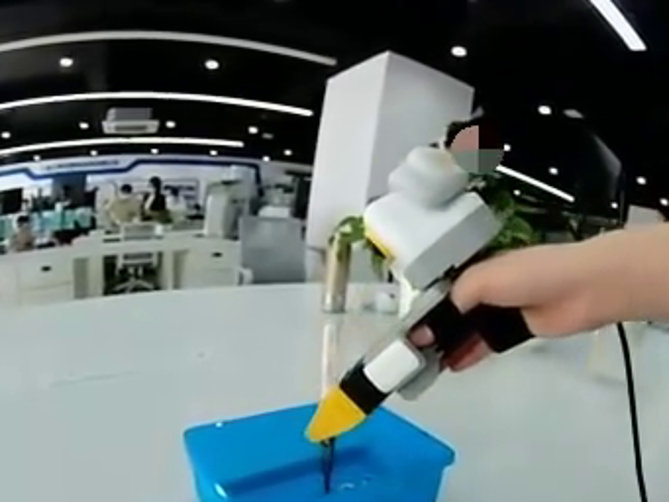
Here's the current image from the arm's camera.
From the camera's viewpoint, is the surface at (79,432) closer in than the surface at (626,412)? (yes/no) yes
Less than 110 mm between the lens and the surface at (409,489)? (yes/no) no
distance camera the surface at (399,63)
[millimeters] 3012
the surface at (564,426) further from lens than the surface at (397,95)
(yes/no) no
At what distance from the camera does the surface at (620,426) appear (millimeters)? 413
